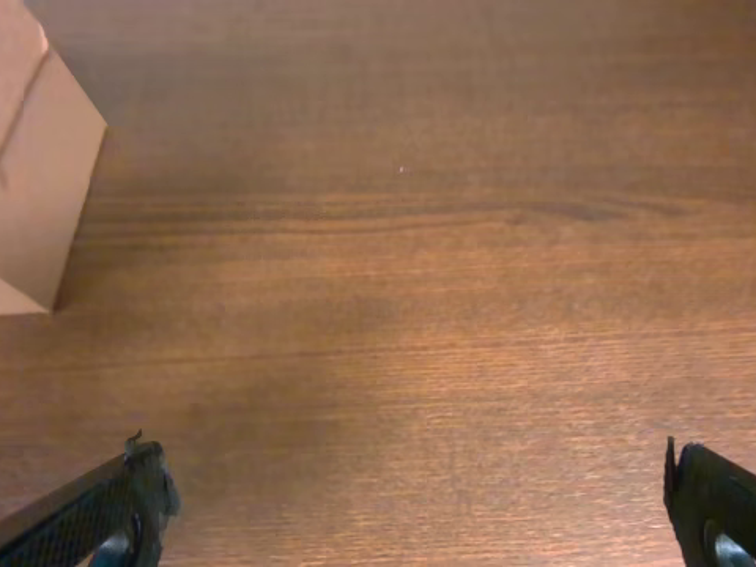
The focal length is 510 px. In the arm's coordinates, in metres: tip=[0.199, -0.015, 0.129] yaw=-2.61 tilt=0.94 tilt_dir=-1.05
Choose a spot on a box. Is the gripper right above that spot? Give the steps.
Box: at (11, 118)
Going straight down, the gripper lands at: (416, 524)
Offset right in the picture ~ -0.195 m
Offset up in the picture ~ 0.168 m
Picture right, in the arm's axes = (cos(yaw), sin(yaw)) = (cos(-2.61), sin(-2.61)) = (-0.862, -0.507)
Picture up, in the arm's axes = (-sin(yaw), cos(yaw)) = (0.507, -0.862)
Move = offset right * picture right + offset up * picture up = -0.195 * (-0.862, -0.507) + 0.168 * (0.507, -0.862) = (0.253, -0.046) m
New position = tip + move = (0.199, -0.015) + (0.253, -0.046) = (0.452, -0.061) m
Length of the move = sqrt(0.253**2 + (-0.046)**2) = 0.257 m
Lined up (within 0.02 m)? 0.257 >= 0.02, so no
